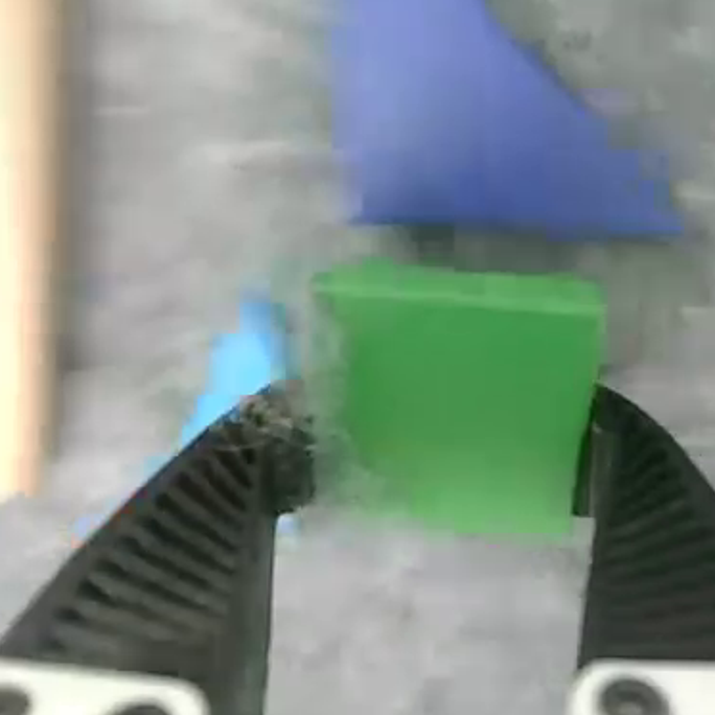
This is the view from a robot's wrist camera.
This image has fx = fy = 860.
Quick one: is the green square under 20 mm wide? (yes/no)
no
how far is the dark blue triangle at x=459, y=133 from the green square at x=468, y=367 in real life
Answer in mm.
34 mm
